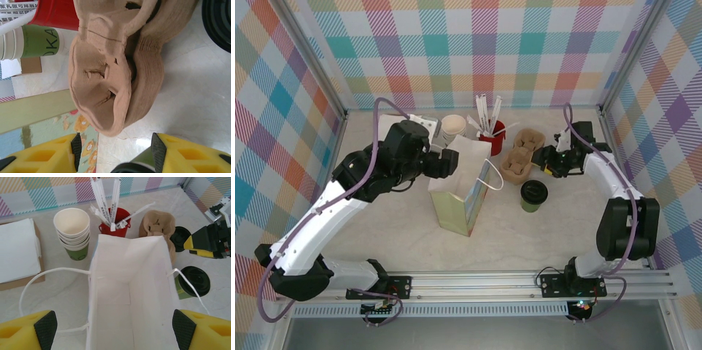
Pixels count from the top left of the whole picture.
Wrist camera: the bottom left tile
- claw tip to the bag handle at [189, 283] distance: 33.7 cm
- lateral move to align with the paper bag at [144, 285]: right: 6.9 cm
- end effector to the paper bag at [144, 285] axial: 19.6 cm
